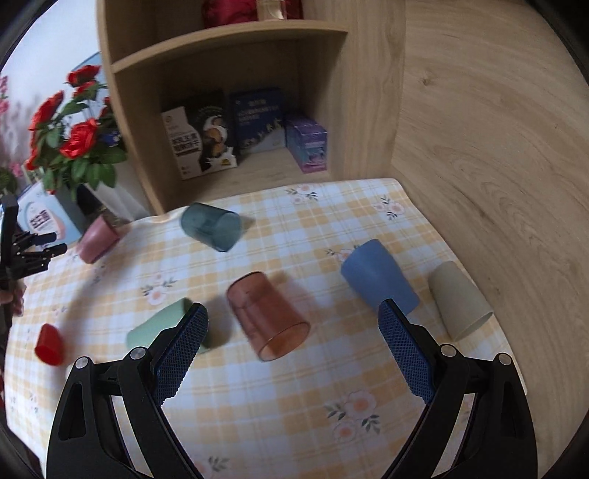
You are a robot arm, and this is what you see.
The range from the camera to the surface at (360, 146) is 443mm.
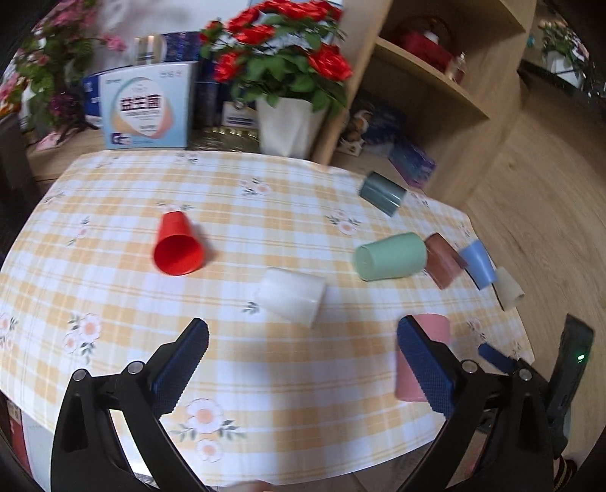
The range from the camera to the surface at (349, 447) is 183mm.
